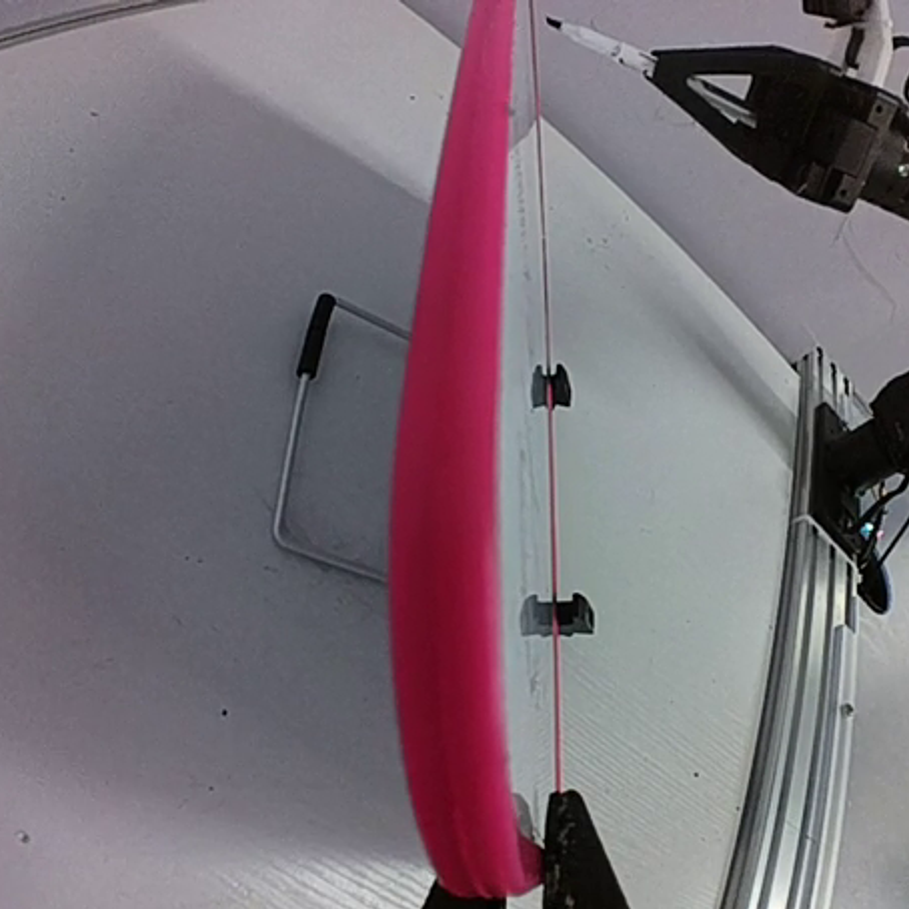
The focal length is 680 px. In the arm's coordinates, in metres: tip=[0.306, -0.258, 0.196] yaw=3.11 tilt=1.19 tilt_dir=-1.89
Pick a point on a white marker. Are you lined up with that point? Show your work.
White marker: at (625, 55)
Spot straight below the gripper: (244, 852)
Offset right in the picture ≈ 0.032 m
Offset up in the picture ≈ 0.298 m
Picture right, in the arm's axes = (cos(yaw), sin(yaw)) = (cos(3.11), sin(3.11)) = (-1.000, 0.032)
Picture up, in the arm's axes = (-sin(yaw), cos(yaw)) = (-0.032, -1.000)
Move = offset right × picture right + offset up × picture up = 0.032 × (-1.000, 0.032) + 0.298 × (-0.032, -1.000) = (-0.042, -0.297) m
New position = tip + move = (0.306, -0.258) + (-0.042, -0.297) = (0.264, -0.555) m
Length of the move = √((-0.042)² + (-0.297)²) = 0.300 m
Lined up (within 0.02 m)? 0.300 ≥ 0.02, so no
